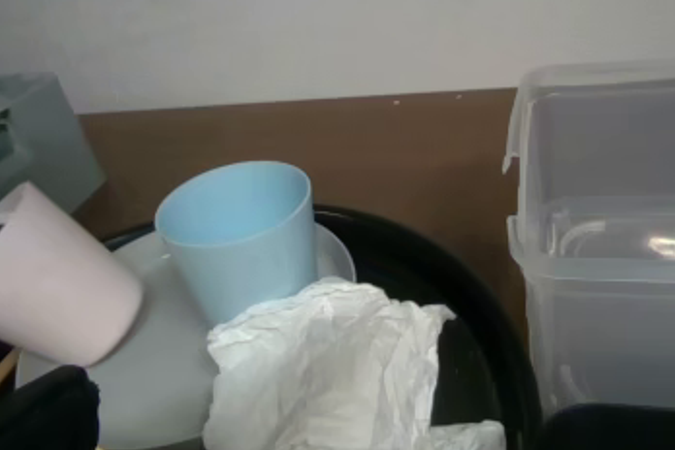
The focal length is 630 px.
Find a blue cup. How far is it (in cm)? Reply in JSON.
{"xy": [233, 220], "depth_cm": 34.5}
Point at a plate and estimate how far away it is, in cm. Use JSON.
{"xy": [152, 377], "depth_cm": 33.6}
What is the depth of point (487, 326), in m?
0.324
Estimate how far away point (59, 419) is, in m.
0.085
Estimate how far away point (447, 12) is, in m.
0.591
